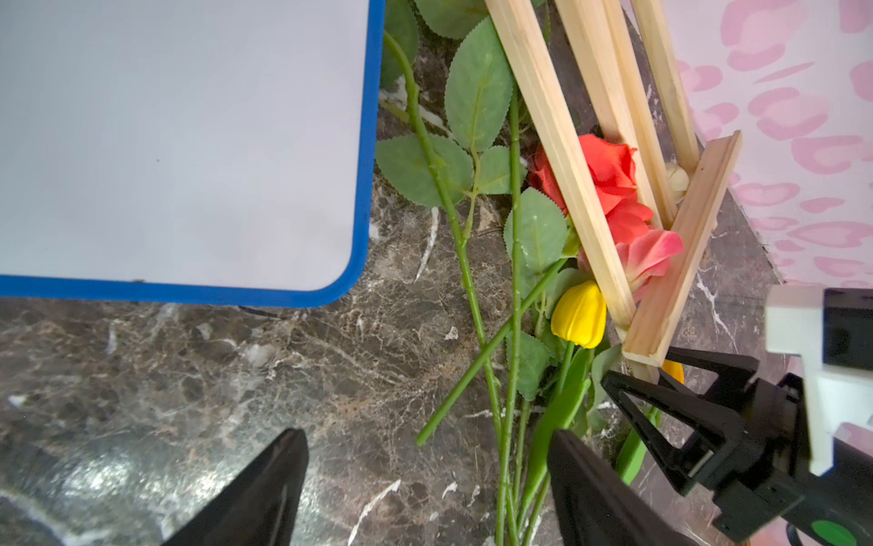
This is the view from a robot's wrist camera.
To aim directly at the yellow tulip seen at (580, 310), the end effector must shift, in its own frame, down.
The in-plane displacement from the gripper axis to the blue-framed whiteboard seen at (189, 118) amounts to 7.4 centimeters to the left and 8.5 centimeters up.
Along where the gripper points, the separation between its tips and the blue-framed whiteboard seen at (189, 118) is 4.4 centimeters.
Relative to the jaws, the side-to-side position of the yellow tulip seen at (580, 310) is 10.5 centimeters to the right.
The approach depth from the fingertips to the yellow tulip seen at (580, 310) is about 11.3 centimeters.
